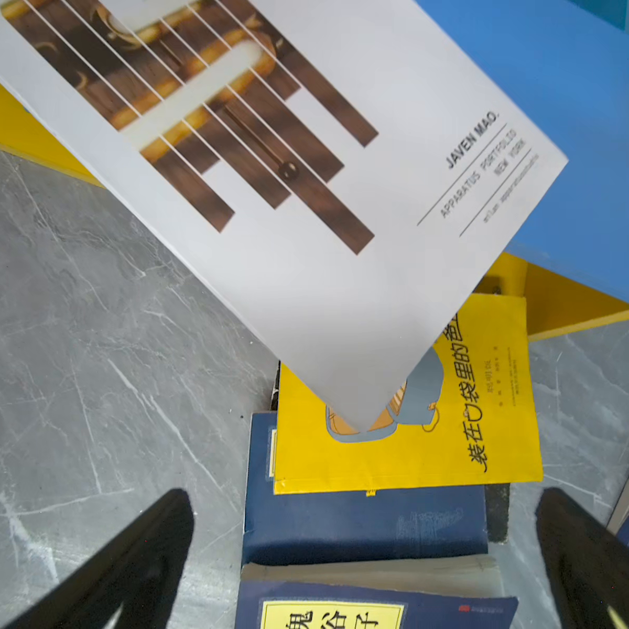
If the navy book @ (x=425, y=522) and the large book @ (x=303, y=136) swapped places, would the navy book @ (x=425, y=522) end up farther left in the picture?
Yes

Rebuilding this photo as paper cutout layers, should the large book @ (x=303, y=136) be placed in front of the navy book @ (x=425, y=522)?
Yes

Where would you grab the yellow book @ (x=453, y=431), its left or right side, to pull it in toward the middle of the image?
Left

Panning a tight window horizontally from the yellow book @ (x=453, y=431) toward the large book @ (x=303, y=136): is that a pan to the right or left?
Left

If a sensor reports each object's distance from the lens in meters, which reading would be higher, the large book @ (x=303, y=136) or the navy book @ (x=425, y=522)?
The navy book

